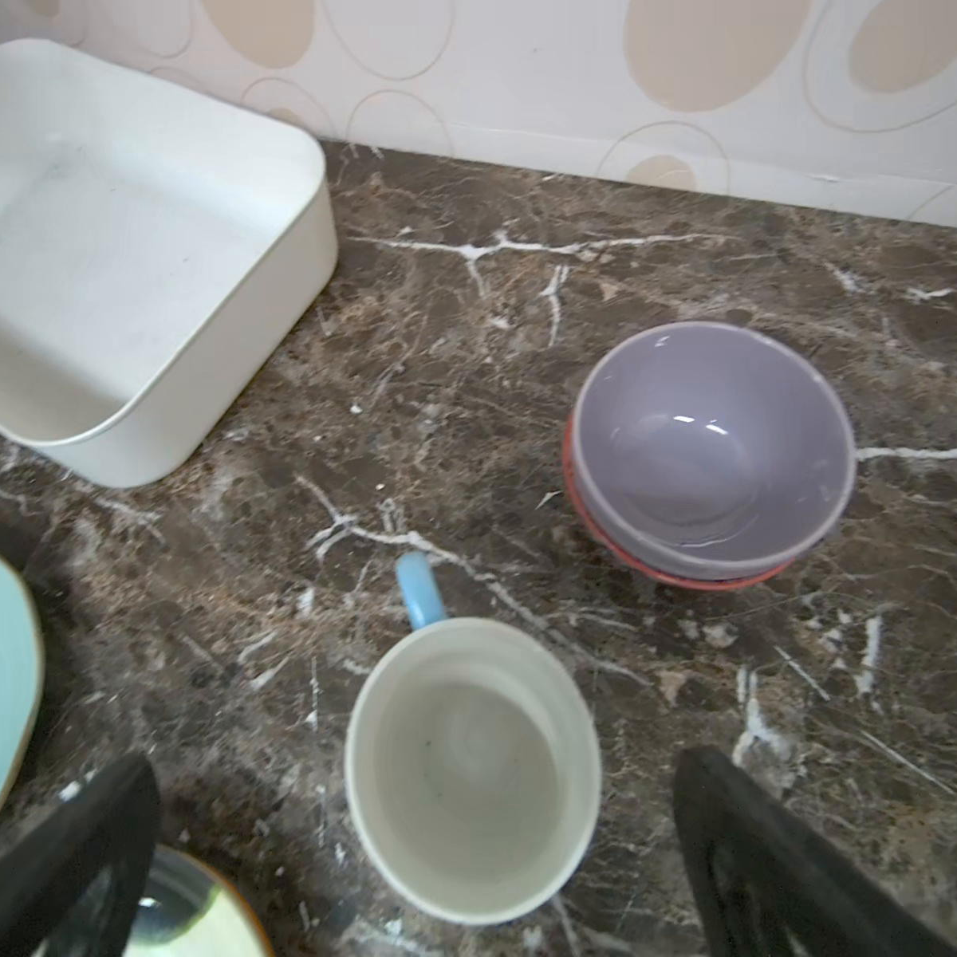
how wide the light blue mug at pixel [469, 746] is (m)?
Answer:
A gripper closing on the light blue mug at pixel [469, 746] needs an opening of about 0.083 metres.
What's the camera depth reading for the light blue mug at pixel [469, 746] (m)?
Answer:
The distance between the lens and the light blue mug at pixel [469, 746] is 0.265 metres.
